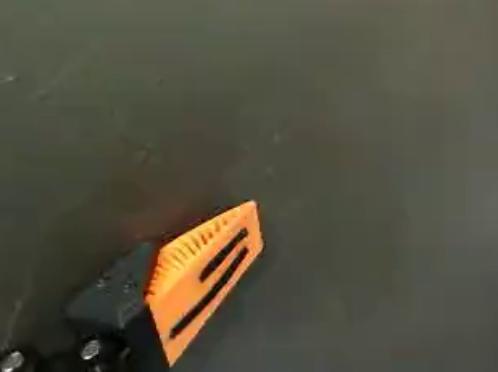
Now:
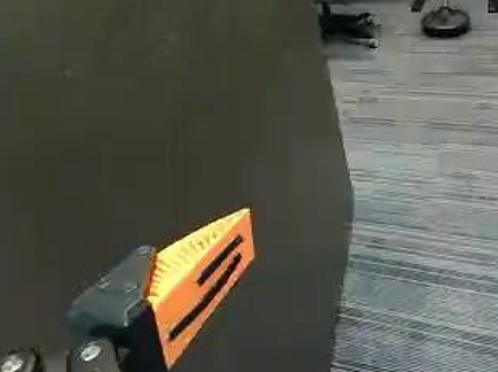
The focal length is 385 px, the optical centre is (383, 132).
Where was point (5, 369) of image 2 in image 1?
on the gripper
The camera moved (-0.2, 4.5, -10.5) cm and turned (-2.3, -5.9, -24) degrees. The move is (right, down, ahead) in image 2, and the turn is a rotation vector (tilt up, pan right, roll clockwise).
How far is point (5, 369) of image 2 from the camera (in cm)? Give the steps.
In image 1: it moves with the camera, so can't triangulate
Estimated depth ≈ 9.9 cm
